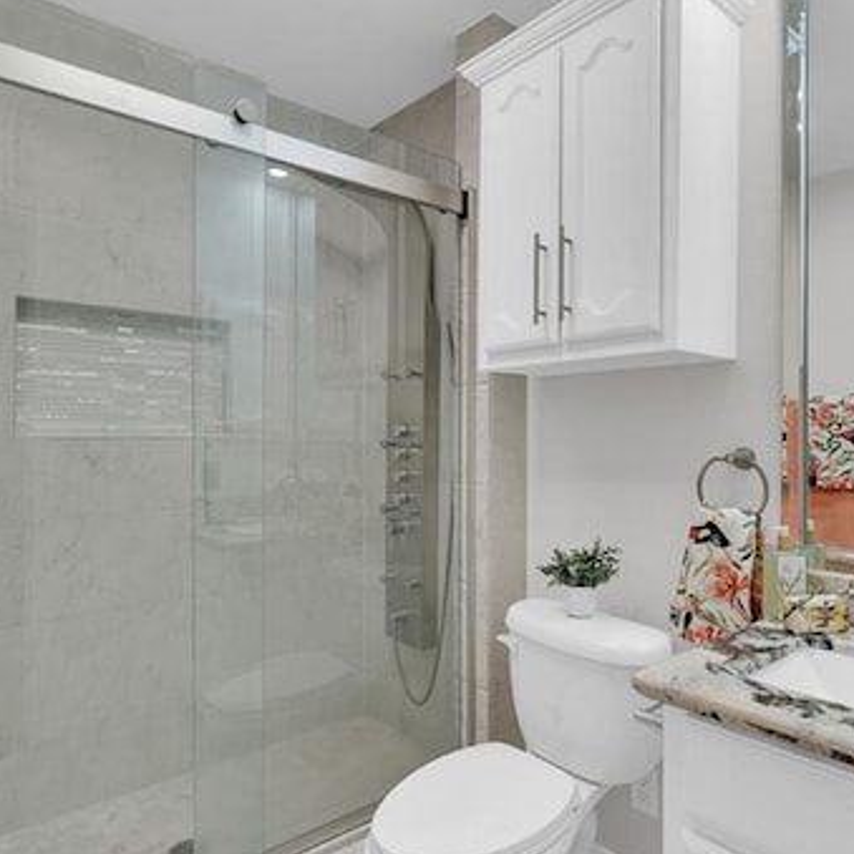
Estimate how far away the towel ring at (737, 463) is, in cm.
152.8
